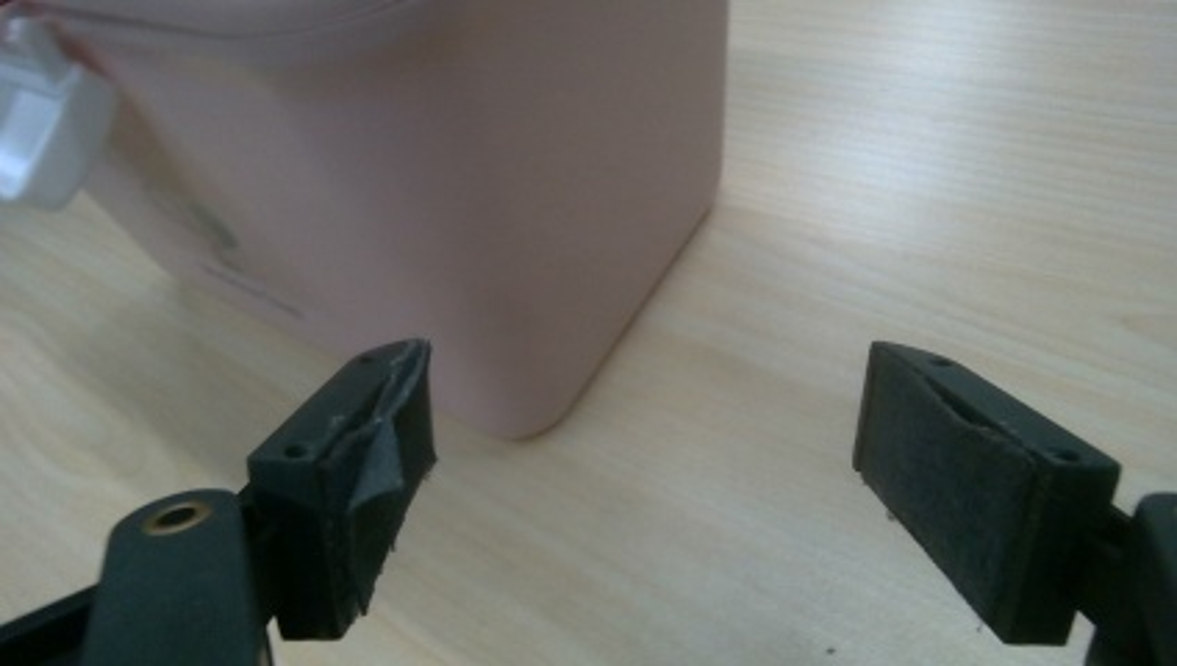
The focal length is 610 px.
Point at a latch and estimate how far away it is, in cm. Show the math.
Position in the image: (43, 126)
Edge pixels: (58, 40), (58, 209)
Size in pixels = 209 − 40 = 169 px
Actual size ≈ 3.8 cm
Depth = focal length × actual size ÷ size in pixels = 610 × 3.8 ÷ 169 = 13.7 cm
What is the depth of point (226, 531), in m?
0.061
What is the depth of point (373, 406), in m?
0.079
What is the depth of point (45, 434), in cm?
21.8
